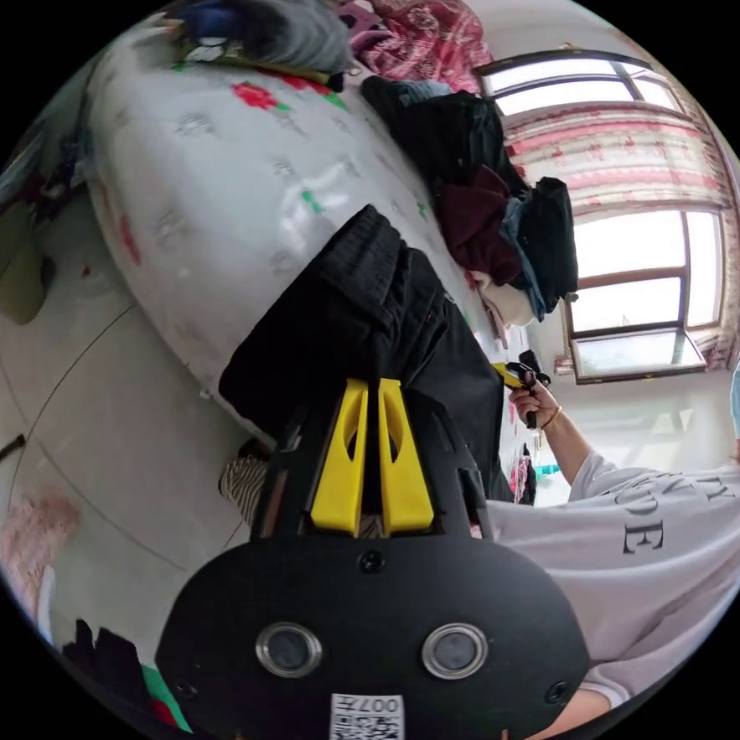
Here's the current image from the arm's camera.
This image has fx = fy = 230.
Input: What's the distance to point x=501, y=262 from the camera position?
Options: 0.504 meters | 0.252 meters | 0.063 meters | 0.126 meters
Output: 0.504 meters
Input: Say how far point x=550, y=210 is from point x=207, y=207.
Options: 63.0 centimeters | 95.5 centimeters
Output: 63.0 centimeters
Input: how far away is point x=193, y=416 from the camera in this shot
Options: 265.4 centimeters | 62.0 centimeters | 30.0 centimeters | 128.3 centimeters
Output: 62.0 centimeters
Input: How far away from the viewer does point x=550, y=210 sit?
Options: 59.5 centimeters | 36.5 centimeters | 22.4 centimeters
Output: 36.5 centimeters
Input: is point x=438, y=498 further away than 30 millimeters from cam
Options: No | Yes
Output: Yes
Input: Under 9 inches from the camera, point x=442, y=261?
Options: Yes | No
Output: No
